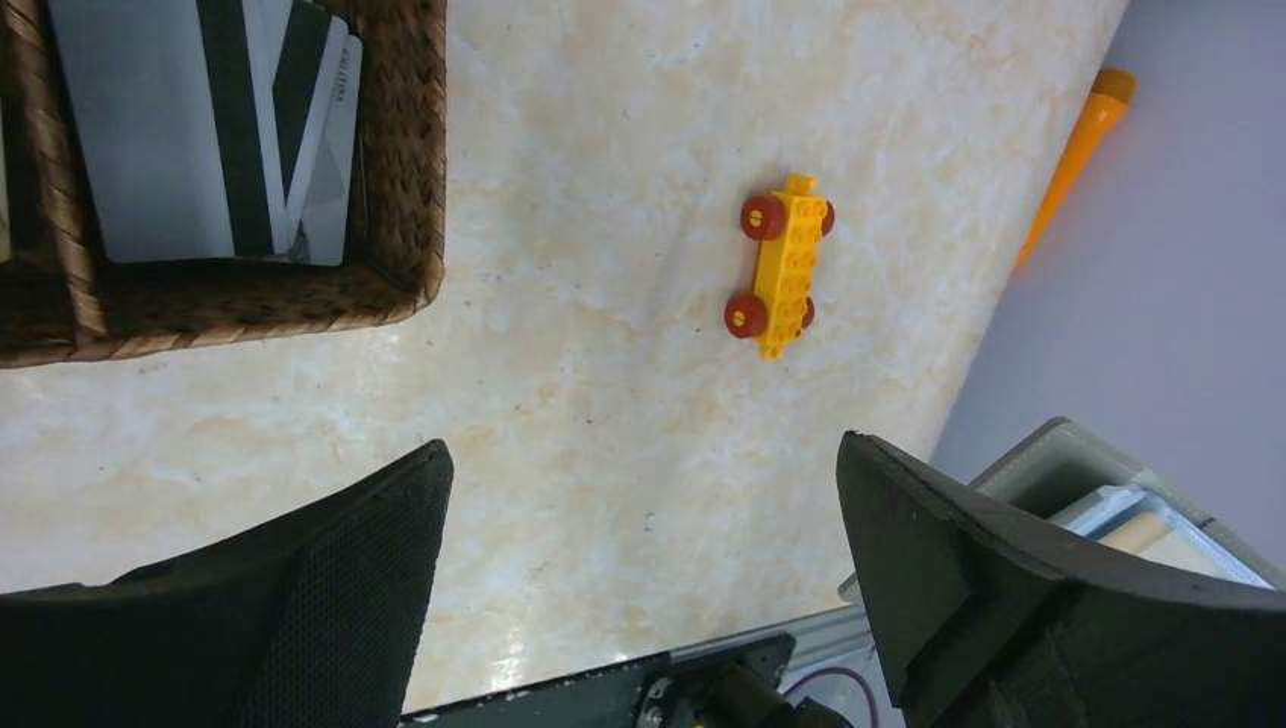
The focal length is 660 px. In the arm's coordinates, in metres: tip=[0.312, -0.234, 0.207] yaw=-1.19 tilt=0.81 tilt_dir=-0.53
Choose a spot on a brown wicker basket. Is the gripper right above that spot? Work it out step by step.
Brown wicker basket: at (91, 310)
Where the gripper would land: (376, 273)
Gap right in the picture ≈ -0.093 m
Gap up in the picture ≈ 0.023 m (as if seen from straight overhead; perspective puts the point's pixel below the landing spot)
Picture right, in the arm's axes = (cos(yaw), sin(yaw)) = (cos(-1.19), sin(-1.19)) = (0.372, -0.928)
Picture up, in the arm's axes = (-sin(yaw), cos(yaw)) = (0.928, 0.372)
Move = gap right × picture right + gap up × picture up = -0.093 × (0.372, -0.928) + 0.023 × (0.928, 0.372) = (-0.013, 0.095) m
Goal = tip + move = (0.312, -0.234) + (-0.013, 0.095) = (0.299, -0.139) m
Distance to move = √((-0.013)² + 0.095²) = 0.096 m
Lined up (within 0.02 m)? 0.096 ≥ 0.02, so no
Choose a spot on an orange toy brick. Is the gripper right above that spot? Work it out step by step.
Orange toy brick: at (787, 216)
Where the gripper would land: (376, 273)
Gap right in the picture ≈ 0.233 m
Gap up in the picture ≈ 0.003 m
Picture right, in the arm's axes = (cos(yaw), sin(yaw)) = (cos(-1.19), sin(-1.19)) = (0.372, -0.928)
Picture up, in the arm's axes = (-sin(yaw), cos(yaw)) = (0.928, 0.372)
Move = gap right × picture right + gap up × picture up = 0.233 × (0.372, -0.928) + 0.003 × (0.928, 0.372) = (0.089, -0.215) m
Goal = tip + move = (0.312, -0.234) + (0.089, -0.215) = (0.401, -0.449) m
Distance to move = √(0.089² + (-0.215)²) = 0.233 m
Lined up (within 0.02 m)? 0.233 ≥ 0.02, so no
